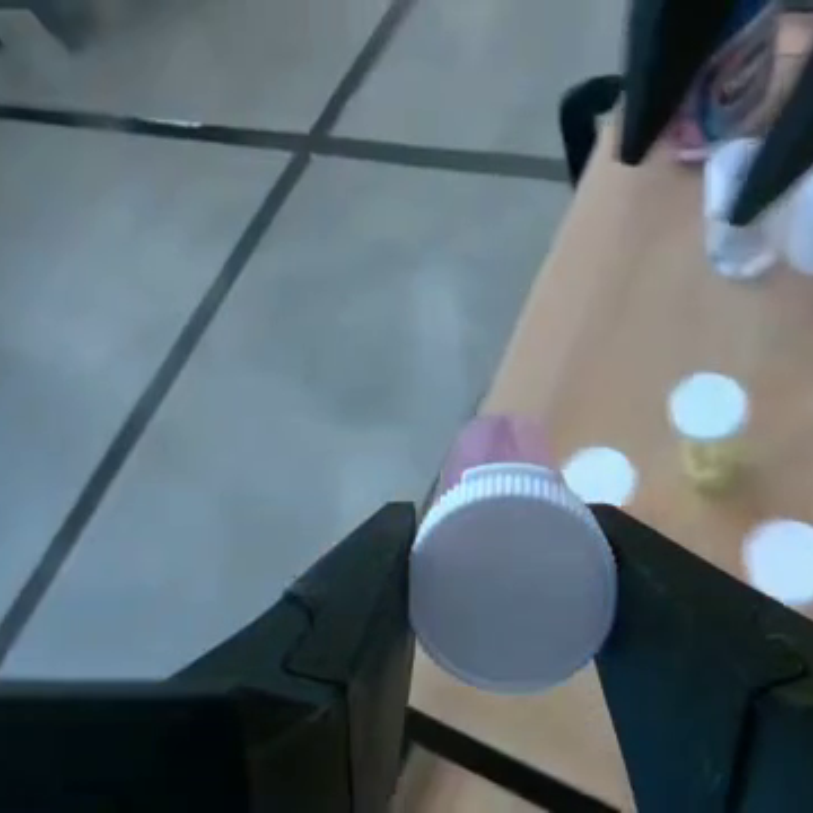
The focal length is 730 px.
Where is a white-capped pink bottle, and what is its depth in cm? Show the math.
Pixel: (506, 563)
Opposite edges: (412, 554), (613, 554)
Apparent size = 613 − 412 = 201 px
True size ≈ 2.4 cm
Distance = focal length × true size / apparent size = 730 × 2.4 / 201 = 8.7 cm
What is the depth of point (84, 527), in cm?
176.1
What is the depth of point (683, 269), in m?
0.365
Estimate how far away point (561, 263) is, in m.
0.396
